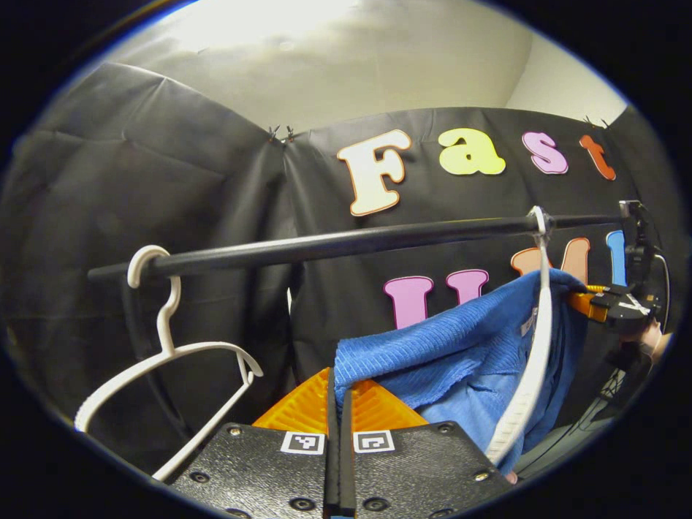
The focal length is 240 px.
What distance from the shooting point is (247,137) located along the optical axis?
0.648 m

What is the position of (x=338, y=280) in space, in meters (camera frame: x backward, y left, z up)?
(-0.748, 0.023, -0.076)

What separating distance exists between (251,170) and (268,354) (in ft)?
2.105

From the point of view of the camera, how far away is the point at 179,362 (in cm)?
33.1

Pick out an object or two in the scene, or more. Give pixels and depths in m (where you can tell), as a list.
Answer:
- empty hanger [164,360]
- blue ribbed garment [456,352]
- long black rail [346,244]: 0.137 m

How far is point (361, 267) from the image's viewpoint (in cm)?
72.5

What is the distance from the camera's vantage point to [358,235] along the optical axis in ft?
0.451

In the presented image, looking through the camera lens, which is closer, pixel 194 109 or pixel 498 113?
pixel 194 109

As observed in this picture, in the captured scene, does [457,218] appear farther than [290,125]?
No

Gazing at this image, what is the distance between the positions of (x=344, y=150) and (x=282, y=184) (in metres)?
0.268

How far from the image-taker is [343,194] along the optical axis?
74.8 cm

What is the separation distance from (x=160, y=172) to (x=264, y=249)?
0.455 metres

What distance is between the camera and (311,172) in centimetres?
80.5

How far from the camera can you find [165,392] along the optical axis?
110mm

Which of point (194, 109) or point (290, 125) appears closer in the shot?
point (194, 109)

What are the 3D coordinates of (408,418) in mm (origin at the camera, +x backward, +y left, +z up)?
(-78, -28, -79)

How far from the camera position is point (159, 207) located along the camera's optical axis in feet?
1.143

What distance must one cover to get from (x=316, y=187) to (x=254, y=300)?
0.485 meters
